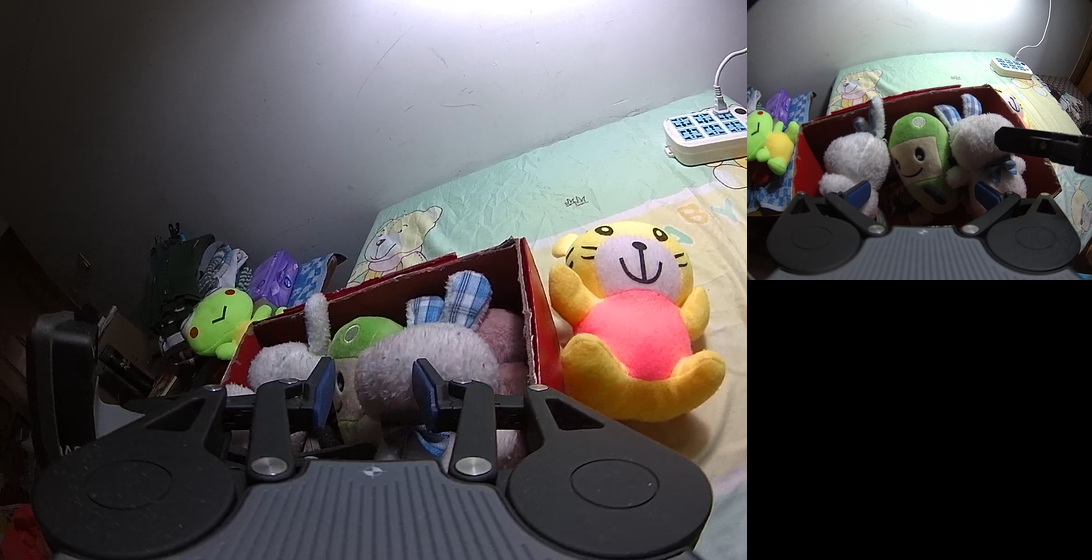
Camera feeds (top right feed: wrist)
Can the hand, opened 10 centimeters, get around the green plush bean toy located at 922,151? yes
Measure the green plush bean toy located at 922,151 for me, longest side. 12.3 centimeters
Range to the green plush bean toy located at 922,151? 17.3 centimeters
